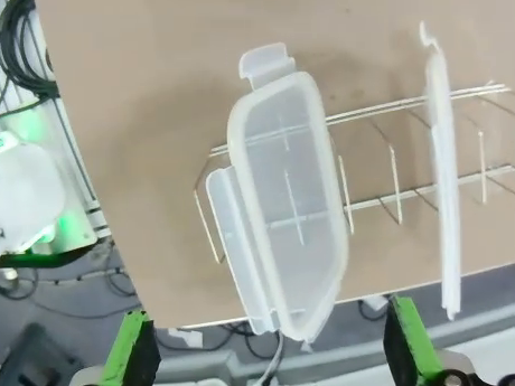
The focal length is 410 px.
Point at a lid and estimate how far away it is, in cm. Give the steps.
Pixel: (291, 225)
Opposite edges: (287, 56), (287, 335)
Apparent span = 335 - 56 = 279 px
Physical span ~ 20.4 cm
Depth = focal length * physical span / apparent span = 410 * 20.4 / 279 = 30.0 cm
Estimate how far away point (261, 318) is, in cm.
27.0
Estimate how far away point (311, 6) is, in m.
0.329
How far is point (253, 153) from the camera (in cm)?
24.4
